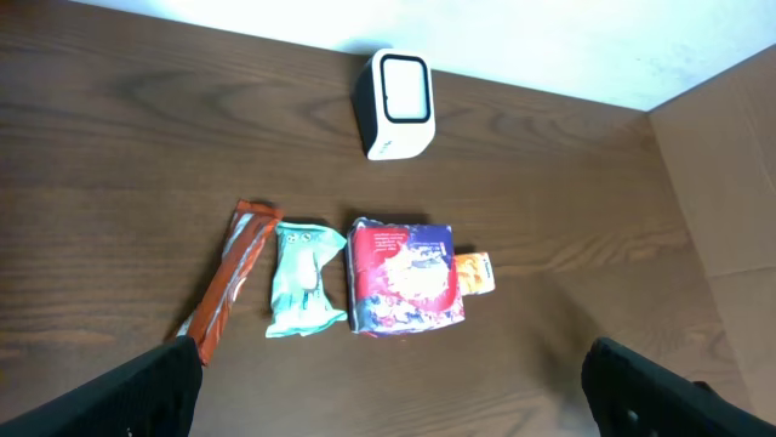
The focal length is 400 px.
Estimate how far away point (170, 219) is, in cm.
39.6
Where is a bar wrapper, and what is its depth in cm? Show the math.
Location: (405, 295)
Endpoints: (401, 226), (408, 332)
Size in the image = √((408 − 401)² + (332 − 226)²) = 106 px
Actual size ≈ 11.7 cm
Distance = focal length × actual size ÷ size in the image = 400 × 11.7 ÷ 106 = 44.2 cm
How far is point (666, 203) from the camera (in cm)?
89.2
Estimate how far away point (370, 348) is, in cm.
45.8
